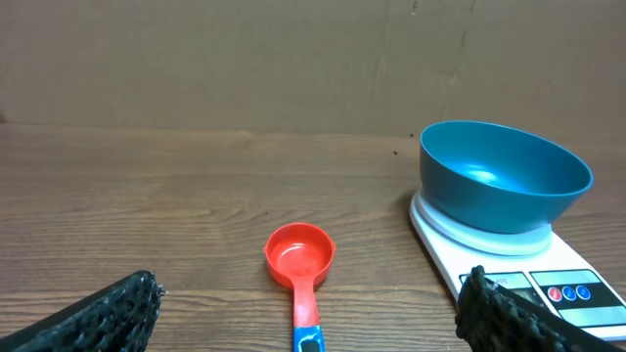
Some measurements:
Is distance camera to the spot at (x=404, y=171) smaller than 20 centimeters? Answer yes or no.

no

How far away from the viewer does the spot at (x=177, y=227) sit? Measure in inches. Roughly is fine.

Maybe 14 inches.

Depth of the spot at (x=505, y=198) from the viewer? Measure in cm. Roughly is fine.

Maybe 28 centimeters.

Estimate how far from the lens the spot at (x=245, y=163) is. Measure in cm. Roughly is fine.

Estimated at 49 centimeters.

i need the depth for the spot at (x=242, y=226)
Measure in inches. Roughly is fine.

I'd estimate 14 inches.

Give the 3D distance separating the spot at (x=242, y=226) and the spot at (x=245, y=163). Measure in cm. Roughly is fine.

Around 15 centimeters, point to point.

